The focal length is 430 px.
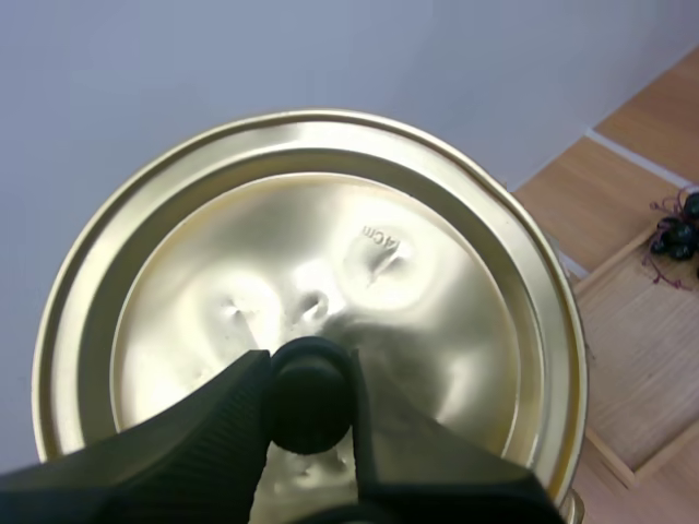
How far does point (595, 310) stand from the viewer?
441 mm

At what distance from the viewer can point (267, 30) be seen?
0.816ft

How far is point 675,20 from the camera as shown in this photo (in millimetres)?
503

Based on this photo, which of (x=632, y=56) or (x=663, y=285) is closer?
(x=663, y=285)

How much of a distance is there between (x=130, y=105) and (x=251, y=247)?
0.145m

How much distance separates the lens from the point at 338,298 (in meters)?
0.147

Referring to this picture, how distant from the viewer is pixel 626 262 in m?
0.455

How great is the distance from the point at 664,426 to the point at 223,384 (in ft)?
1.414

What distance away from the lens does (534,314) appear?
13.9cm

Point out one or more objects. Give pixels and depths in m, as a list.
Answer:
- lid (437, 329): 0.145 m

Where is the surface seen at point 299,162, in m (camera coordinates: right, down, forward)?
(-0.019, -0.033, 0.148)

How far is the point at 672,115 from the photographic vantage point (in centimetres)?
53.6

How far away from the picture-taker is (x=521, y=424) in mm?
140

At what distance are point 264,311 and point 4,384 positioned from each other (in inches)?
11.39

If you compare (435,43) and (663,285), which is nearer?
(435,43)

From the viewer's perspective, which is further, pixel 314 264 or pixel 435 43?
pixel 435 43

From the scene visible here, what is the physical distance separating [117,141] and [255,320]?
6.50 inches

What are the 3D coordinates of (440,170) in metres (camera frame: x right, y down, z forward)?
(0.029, -0.029, 0.143)
